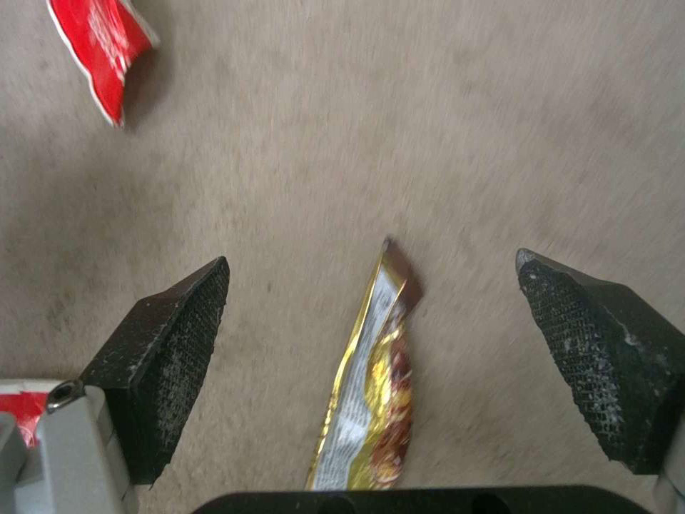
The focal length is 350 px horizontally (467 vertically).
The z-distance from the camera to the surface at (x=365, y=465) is 25.3 cm.
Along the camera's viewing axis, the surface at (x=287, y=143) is 31.5 cm out.
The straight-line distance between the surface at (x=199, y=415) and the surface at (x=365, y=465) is 13.3 cm.
